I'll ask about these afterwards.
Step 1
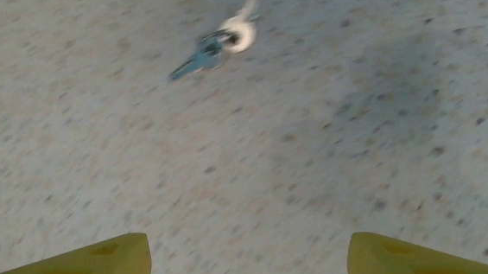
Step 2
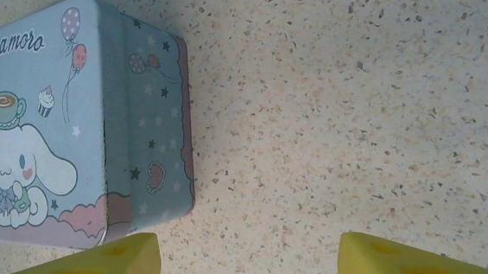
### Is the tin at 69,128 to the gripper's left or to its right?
left

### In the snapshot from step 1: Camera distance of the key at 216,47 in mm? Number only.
143

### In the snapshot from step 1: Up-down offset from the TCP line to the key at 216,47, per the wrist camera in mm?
38 up

